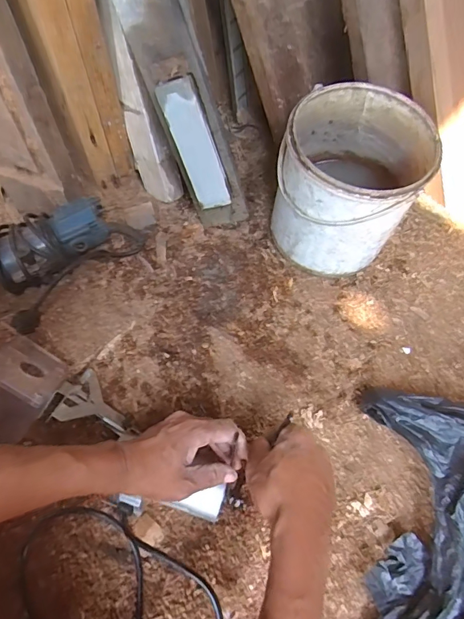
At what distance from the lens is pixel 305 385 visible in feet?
1.874

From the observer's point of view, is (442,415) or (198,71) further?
(198,71)

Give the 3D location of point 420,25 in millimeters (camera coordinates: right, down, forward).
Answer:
(232, -348, 523)

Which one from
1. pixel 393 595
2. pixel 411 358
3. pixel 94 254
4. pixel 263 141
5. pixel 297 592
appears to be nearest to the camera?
pixel 297 592

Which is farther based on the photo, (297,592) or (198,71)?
(198,71)

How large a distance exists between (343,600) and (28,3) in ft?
2.470

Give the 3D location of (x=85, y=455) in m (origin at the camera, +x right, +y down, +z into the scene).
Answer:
(-0.137, 0.137, 0.400)

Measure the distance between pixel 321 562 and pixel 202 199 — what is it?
18.95 inches

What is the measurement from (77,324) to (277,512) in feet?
1.320

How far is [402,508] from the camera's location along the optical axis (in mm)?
510

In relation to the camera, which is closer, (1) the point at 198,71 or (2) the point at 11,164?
(1) the point at 198,71

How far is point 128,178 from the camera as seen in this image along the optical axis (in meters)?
0.733

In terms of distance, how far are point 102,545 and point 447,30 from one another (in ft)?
2.562

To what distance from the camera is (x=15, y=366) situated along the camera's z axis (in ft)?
1.691

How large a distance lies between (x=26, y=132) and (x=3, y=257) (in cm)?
17.5

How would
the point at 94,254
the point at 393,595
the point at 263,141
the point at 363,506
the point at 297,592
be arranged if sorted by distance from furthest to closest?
the point at 263,141 → the point at 94,254 → the point at 363,506 → the point at 393,595 → the point at 297,592

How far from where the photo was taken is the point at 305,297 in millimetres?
618

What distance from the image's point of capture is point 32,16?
492 mm

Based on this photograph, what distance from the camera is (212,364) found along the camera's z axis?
0.593m

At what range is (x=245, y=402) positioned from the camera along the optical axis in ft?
1.860

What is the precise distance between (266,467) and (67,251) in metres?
0.429

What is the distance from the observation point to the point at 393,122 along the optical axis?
0.560 m

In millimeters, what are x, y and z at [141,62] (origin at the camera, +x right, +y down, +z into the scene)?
(-115, -315, 543)
